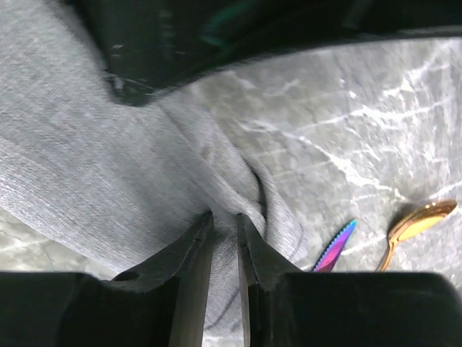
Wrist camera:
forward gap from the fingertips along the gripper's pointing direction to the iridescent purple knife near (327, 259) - 1.7 centimetres.
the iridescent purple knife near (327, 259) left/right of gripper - Right.
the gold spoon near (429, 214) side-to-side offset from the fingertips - Right 14.1 centimetres.
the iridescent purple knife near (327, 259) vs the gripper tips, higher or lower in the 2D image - Lower.
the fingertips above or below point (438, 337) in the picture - Above.
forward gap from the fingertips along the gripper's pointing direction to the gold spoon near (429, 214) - 3.9 centimetres.
